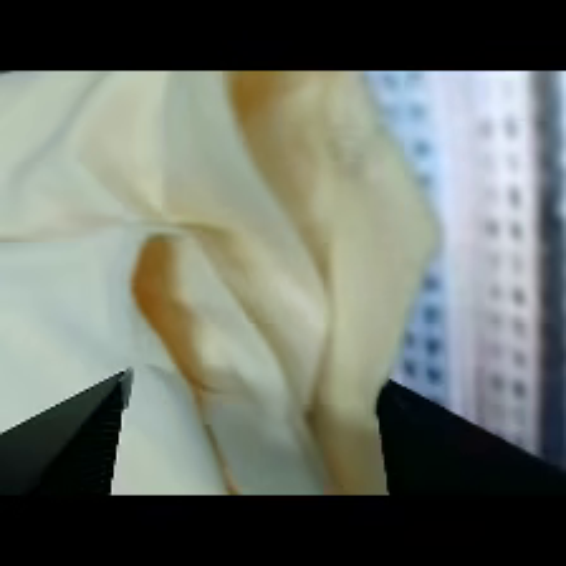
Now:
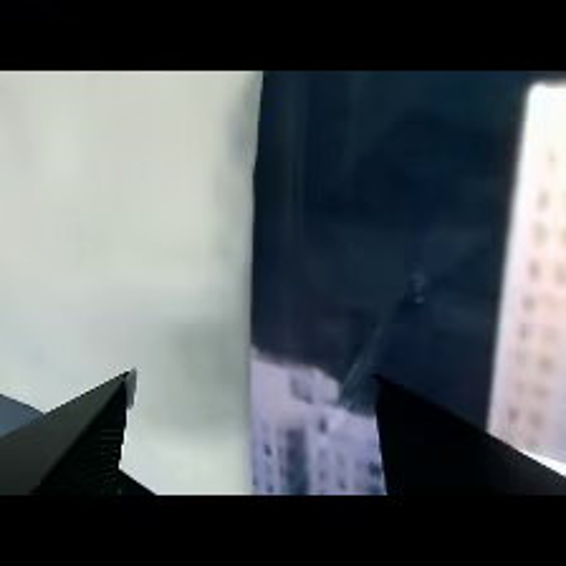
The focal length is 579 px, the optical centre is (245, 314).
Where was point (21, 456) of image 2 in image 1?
on the gripper
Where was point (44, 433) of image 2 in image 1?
on the gripper
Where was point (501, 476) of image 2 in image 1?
on the gripper
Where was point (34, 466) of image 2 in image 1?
on the gripper
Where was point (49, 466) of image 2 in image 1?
on the gripper
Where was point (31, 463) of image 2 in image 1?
on the gripper
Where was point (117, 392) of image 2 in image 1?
on the gripper
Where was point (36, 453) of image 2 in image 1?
on the gripper
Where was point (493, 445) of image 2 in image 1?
on the gripper
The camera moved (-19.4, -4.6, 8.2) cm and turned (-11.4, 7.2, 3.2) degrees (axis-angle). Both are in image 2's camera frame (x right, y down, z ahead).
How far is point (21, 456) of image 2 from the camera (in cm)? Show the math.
Match in image 1: it moves with the camera, so can't triangulate
Depth ~ 13.4 cm
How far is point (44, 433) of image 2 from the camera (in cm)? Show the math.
Match in image 1: it moves with the camera, so can't triangulate
Depth ~ 14.6 cm
